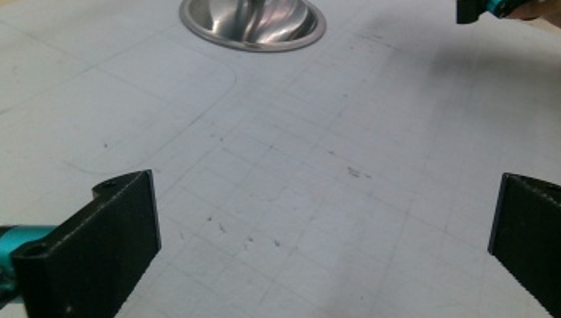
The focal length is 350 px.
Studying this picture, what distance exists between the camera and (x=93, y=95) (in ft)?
0.804

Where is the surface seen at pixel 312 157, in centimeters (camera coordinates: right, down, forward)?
(2.1, -0.1, 22.9)

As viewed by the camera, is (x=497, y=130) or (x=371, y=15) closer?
(x=497, y=130)

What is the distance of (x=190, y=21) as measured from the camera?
327 mm

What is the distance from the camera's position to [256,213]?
0.193 m

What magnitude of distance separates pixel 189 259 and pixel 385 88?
8.57 inches

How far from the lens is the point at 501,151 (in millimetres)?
258

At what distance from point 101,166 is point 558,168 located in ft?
1.036

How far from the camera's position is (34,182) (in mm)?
189

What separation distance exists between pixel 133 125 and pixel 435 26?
0.356 meters

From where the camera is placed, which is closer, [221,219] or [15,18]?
[221,219]

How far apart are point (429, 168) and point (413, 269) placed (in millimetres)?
82

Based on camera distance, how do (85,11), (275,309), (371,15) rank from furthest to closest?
(371,15)
(85,11)
(275,309)

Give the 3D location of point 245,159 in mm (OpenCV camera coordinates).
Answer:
(-22, 0, 221)

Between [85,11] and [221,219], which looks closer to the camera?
[221,219]

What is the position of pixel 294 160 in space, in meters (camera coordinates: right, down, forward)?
(0.010, 0.001, 0.225)

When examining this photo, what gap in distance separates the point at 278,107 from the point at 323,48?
107 millimetres

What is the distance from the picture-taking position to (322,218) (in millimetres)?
196

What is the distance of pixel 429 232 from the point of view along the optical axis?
0.198 metres

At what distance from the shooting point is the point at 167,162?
21.1 cm

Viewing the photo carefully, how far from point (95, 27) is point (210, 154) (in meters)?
0.182

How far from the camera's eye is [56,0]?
0.330 meters

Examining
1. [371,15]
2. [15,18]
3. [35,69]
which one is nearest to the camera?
[35,69]
